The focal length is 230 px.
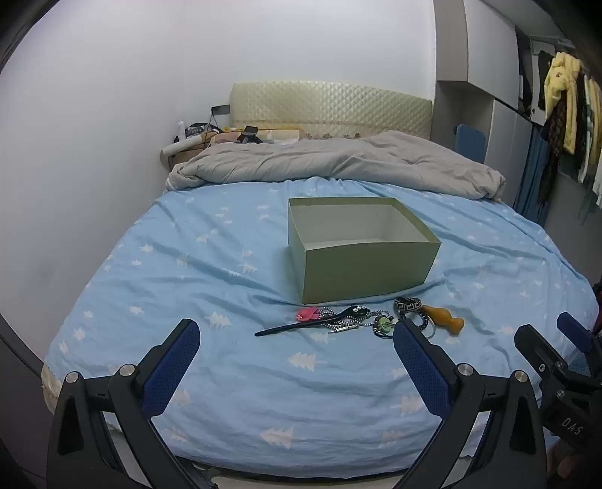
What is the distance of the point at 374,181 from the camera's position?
85.1 cm

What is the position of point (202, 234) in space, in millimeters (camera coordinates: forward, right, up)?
(538, -229, 44)

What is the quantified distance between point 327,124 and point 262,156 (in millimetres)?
1112

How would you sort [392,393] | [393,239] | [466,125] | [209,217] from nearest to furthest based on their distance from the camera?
1. [392,393]
2. [393,239]
3. [209,217]
4. [466,125]

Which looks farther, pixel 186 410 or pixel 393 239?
pixel 393 239

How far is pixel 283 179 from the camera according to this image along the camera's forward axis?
838 millimetres

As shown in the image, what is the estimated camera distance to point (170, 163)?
1.50 metres

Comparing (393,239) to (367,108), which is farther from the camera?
(367,108)

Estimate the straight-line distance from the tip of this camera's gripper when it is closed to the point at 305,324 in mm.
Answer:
214

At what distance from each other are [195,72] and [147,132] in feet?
2.73

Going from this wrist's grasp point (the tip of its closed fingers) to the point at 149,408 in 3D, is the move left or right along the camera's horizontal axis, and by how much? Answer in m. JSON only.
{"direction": "left", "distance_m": 0.051}

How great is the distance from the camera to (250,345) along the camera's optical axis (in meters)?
0.30

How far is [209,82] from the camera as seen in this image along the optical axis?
1497mm

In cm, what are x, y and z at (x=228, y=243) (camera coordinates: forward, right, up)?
(50.6, -15.1, 2.1)

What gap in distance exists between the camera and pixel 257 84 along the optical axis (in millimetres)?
1501

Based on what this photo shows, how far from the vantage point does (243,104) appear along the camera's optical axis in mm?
1587

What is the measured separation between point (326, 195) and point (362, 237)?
0.866 feet

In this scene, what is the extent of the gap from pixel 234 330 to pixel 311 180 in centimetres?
62.3

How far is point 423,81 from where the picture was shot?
1457 millimetres

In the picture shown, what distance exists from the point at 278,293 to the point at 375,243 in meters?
0.17

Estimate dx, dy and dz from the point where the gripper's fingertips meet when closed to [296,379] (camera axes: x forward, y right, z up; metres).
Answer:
(0.130, 0.000, -0.125)

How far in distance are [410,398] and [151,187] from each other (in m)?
1.68

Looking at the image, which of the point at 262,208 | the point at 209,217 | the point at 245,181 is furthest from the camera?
the point at 245,181

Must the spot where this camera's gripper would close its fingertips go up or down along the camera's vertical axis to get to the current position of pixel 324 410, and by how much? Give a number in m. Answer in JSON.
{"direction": "down", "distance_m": 0.152}

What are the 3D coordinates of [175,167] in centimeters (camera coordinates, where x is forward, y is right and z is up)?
(81.7, -49.7, 35.0)

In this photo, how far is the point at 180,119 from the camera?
5.070 ft

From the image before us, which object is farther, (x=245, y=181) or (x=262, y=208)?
(x=245, y=181)
